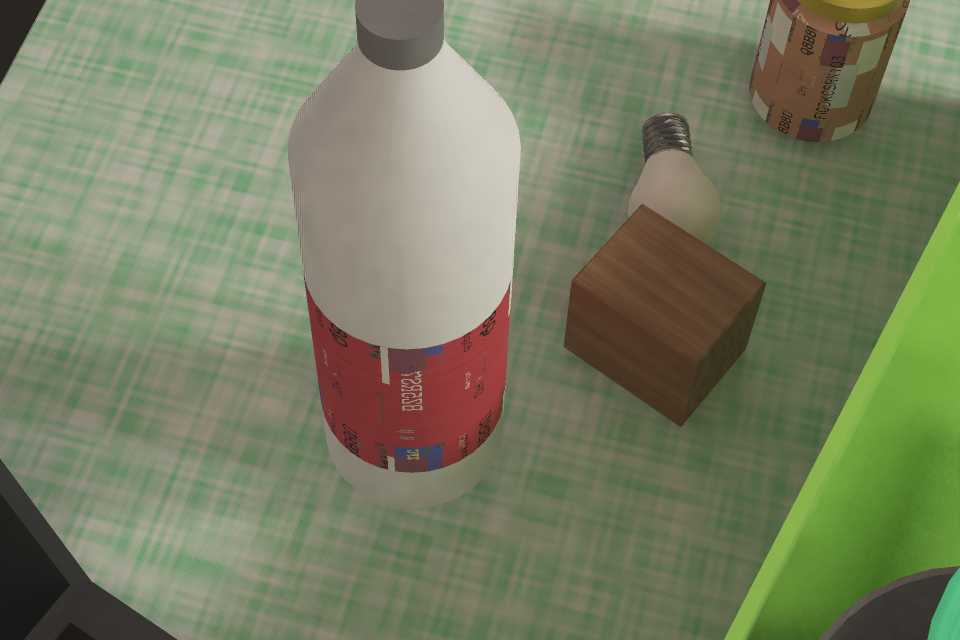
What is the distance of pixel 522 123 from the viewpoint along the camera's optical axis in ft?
3.025

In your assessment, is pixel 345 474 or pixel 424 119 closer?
pixel 424 119

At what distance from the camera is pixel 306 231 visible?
2.074 feet

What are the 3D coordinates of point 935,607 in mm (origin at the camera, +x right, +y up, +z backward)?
(196, -124, -713)

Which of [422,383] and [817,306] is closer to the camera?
[422,383]

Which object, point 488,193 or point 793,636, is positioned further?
point 793,636

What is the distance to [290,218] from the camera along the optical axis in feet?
2.908

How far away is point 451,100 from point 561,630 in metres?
0.296

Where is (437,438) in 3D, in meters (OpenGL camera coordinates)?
(-0.019, -0.053, -0.740)

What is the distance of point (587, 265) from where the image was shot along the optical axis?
796mm

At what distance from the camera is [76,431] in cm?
81.9

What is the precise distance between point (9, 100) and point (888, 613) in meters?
0.548

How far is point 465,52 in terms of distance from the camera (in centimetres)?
94.7

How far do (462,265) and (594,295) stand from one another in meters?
0.175

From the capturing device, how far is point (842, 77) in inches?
34.01

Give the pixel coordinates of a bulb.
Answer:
(675, 179)

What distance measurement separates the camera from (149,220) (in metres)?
0.884

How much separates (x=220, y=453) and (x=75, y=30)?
0.948ft
